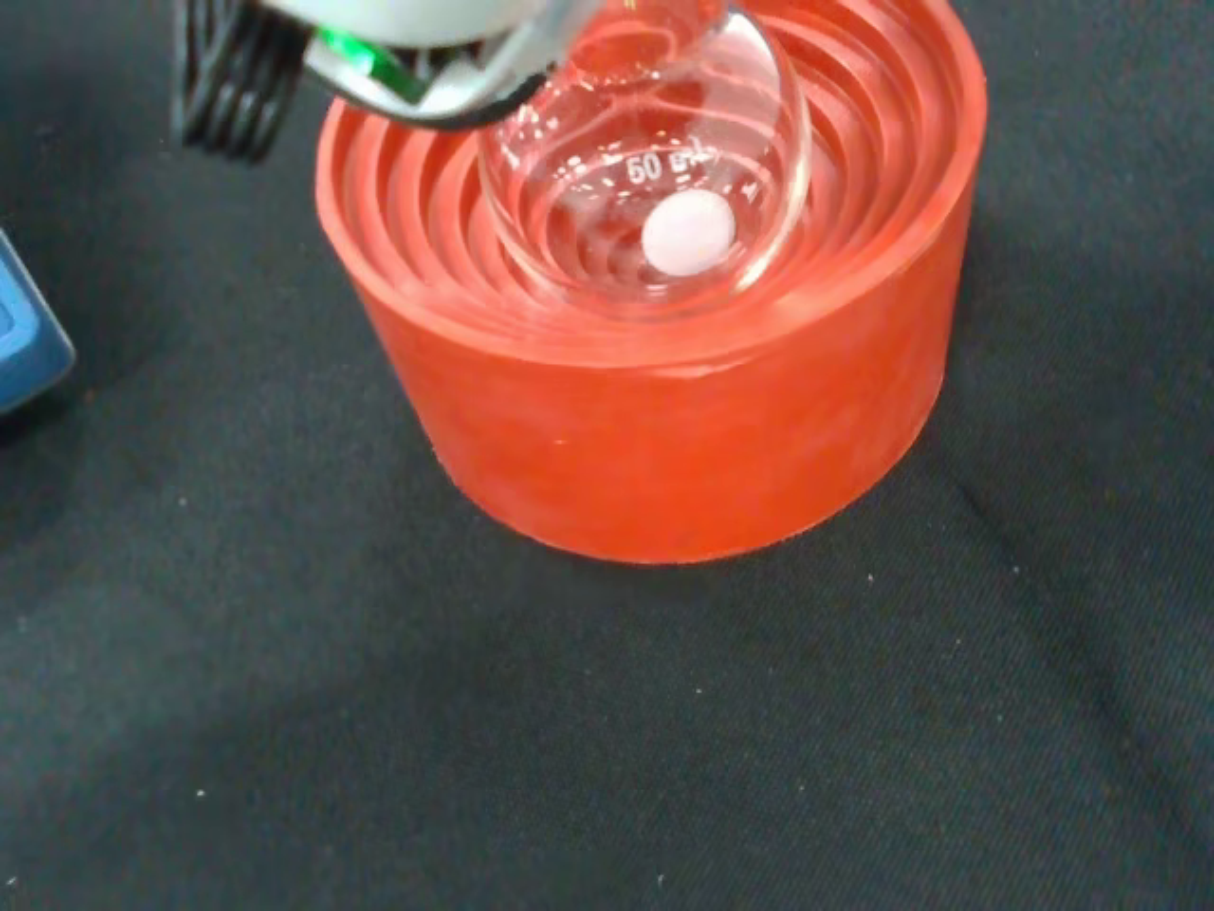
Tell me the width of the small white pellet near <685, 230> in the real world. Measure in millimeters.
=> 13
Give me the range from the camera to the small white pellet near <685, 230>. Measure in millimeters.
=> 156
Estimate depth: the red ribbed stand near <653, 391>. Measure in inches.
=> 6
